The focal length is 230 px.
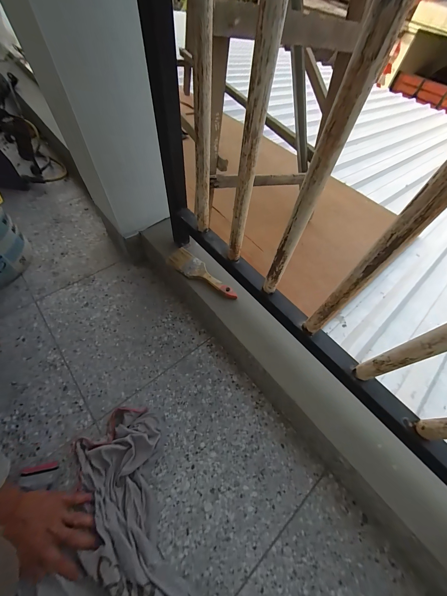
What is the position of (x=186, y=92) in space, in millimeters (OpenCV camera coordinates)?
(-353, -1968, 2183)

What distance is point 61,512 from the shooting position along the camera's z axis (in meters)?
0.41

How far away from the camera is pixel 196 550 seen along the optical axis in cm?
42.0

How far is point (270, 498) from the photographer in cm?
47.0

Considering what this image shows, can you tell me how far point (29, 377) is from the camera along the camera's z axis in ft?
1.83

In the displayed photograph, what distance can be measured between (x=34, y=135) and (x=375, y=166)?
232.7cm

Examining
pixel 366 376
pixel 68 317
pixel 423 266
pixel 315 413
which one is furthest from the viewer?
pixel 423 266

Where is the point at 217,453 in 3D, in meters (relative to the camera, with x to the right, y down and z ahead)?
(-0.014, 0.342, 0.503)

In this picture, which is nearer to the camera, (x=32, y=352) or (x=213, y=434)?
(x=213, y=434)

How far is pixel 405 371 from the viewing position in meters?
0.80

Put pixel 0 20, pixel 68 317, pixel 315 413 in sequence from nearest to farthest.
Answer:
1. pixel 315 413
2. pixel 68 317
3. pixel 0 20

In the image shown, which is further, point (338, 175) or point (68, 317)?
point (338, 175)

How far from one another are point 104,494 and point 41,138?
4.986ft

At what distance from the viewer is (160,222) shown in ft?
2.31

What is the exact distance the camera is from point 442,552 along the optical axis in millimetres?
361

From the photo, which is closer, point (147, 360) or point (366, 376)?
point (366, 376)

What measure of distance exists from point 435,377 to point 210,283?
0.86 meters

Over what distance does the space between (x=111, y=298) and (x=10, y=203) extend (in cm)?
64.6

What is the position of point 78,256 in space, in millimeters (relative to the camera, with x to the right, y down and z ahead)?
(-490, -140, 771)

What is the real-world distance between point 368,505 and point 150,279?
30.07 inches

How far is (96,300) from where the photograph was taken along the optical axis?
68.4cm

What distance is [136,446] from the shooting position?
474mm

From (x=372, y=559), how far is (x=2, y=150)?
155.2 centimetres
